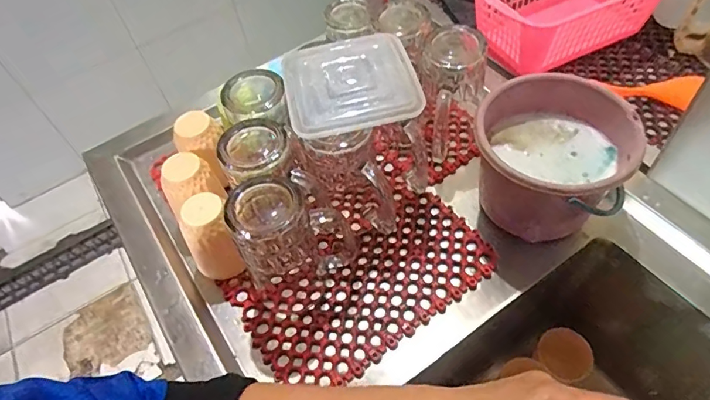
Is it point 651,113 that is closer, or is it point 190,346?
point 190,346

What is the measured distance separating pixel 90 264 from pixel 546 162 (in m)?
1.650

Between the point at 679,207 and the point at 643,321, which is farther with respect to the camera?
the point at 643,321

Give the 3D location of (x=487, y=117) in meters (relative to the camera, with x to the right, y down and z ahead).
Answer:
(0.166, -0.104, 0.590)

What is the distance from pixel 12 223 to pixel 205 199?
1653 millimetres

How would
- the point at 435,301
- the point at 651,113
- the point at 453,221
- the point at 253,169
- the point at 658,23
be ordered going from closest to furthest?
the point at 253,169, the point at 435,301, the point at 453,221, the point at 651,113, the point at 658,23

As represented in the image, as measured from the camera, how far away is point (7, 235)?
1754 millimetres

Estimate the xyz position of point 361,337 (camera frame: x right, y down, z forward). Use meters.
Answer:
(0.007, 0.156, 0.532)

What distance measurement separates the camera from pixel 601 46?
0.764m

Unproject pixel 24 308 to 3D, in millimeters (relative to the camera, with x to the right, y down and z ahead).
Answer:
(-1118, 365, 1587)

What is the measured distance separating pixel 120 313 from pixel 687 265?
1598mm

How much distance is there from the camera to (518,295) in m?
0.545

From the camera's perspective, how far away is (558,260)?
22.74 inches

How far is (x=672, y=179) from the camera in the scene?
1.904 ft

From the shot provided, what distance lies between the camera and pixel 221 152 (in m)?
0.514

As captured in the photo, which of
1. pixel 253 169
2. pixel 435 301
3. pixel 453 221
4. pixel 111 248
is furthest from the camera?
pixel 111 248

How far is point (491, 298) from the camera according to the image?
54.5 centimetres

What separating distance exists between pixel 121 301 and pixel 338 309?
1.313 meters

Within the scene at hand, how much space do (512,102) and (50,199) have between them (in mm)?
1950

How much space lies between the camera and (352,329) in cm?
54.1

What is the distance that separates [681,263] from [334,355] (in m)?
0.418

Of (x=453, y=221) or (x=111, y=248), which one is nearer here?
(x=453, y=221)

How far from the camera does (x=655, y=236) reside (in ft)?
1.867
